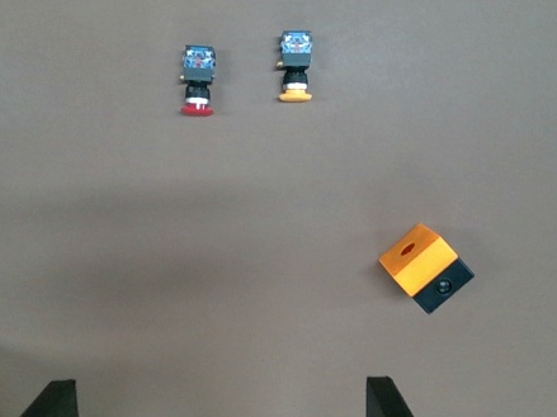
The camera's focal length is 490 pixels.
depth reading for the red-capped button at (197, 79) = 57 centimeters.
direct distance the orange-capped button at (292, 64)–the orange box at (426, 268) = 28 centimeters.
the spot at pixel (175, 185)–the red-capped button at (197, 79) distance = 14 centimeters.
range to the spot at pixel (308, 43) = 57 centimeters.
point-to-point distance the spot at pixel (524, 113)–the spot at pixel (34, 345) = 70 centimeters.
